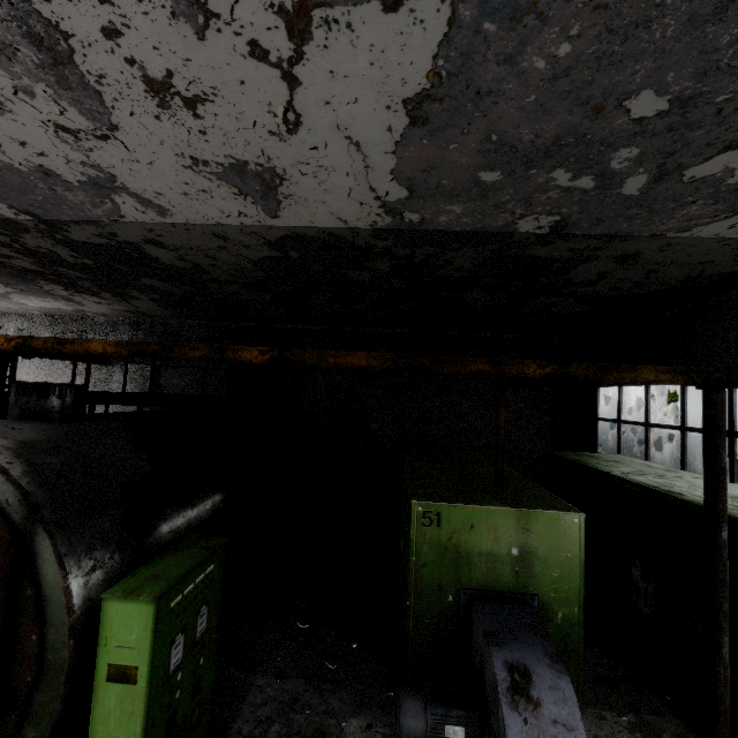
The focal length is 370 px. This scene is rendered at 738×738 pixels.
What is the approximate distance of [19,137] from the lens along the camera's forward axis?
4.14m

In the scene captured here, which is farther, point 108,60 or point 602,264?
point 602,264

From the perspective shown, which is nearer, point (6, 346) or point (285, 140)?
point (6, 346)

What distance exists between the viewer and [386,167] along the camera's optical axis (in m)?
4.31

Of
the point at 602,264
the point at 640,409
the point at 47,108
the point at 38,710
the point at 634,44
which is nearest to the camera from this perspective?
the point at 634,44

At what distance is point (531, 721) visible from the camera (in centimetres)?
303

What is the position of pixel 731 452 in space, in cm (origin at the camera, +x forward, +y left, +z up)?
(786, -772, -178)

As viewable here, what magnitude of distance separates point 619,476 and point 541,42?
688 cm

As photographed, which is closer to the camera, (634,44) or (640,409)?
(634,44)

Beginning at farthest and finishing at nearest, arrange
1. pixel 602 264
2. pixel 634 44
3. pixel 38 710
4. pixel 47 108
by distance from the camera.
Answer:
pixel 602 264 → pixel 47 108 → pixel 38 710 → pixel 634 44

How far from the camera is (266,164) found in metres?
4.37

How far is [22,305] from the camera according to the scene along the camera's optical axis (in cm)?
1398

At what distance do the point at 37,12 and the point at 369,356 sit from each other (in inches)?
138

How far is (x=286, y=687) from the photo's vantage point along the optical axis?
5293 millimetres

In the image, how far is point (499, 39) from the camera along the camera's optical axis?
2.71 metres

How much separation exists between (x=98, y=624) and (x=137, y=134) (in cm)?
487

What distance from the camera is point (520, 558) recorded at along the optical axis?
14.3ft

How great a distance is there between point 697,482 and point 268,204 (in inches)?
343

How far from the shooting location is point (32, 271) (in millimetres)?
9414

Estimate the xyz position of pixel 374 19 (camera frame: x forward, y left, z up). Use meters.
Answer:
(2.61, -0.04, 2.48)

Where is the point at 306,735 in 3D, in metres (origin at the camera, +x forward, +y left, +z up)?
(4.58, 0.78, -4.55)

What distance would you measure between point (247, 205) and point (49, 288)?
9802mm

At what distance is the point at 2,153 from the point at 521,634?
26.2ft
